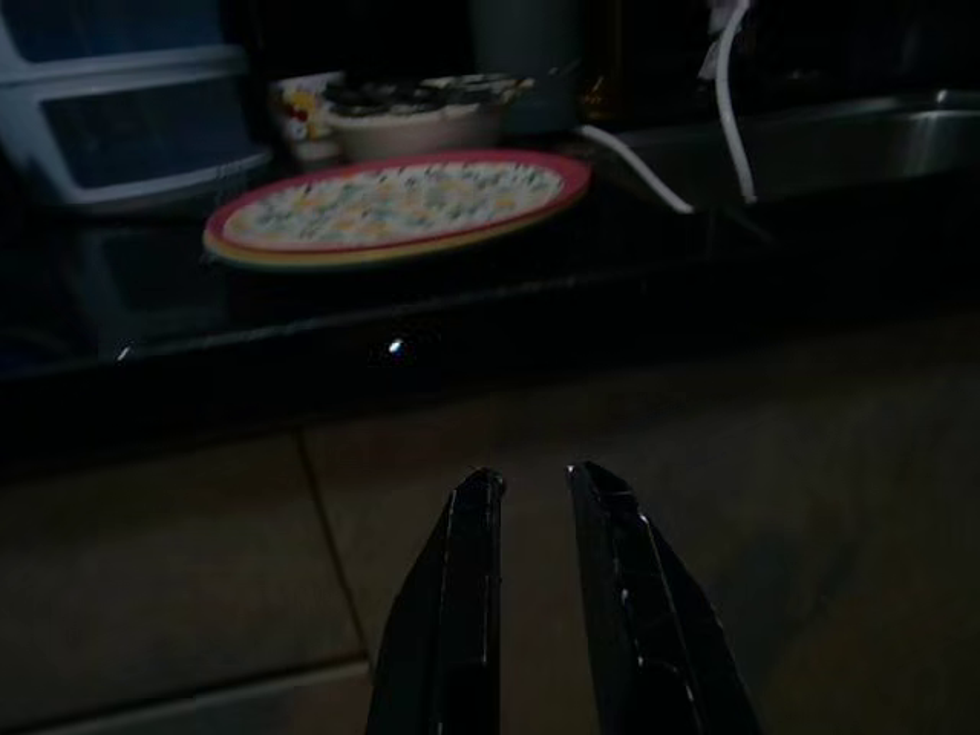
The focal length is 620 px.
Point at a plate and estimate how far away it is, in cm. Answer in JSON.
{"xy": [391, 201], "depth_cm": 37.4}
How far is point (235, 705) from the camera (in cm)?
36.9
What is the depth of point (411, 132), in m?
0.440
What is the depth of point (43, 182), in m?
0.511
